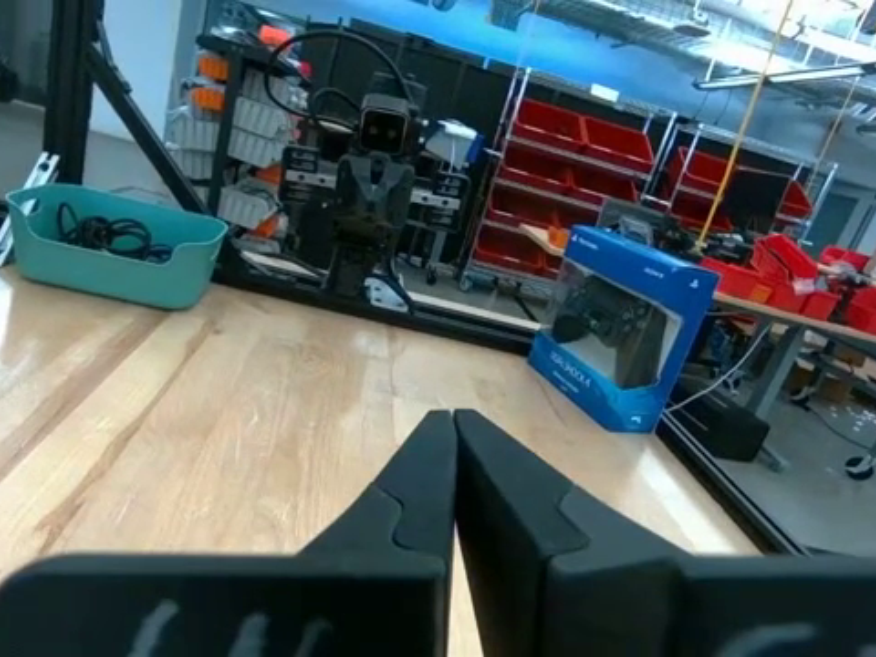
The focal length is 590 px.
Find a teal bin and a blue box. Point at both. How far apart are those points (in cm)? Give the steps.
Teal bin: at (163, 285), depth ≈ 57.9 cm
Blue box: at (634, 294), depth ≈ 58.8 cm
Offset across the image ≈ 46.6 cm
Depth offset = 58.8 − 57.9 = 0.9 cm
Straight-line distance = √(offset across the image² + depth offset²) = √(46.6² + 0.9²) = 46.6 cm
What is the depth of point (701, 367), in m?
3.574
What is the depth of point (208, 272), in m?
0.613
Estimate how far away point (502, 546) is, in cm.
7.3
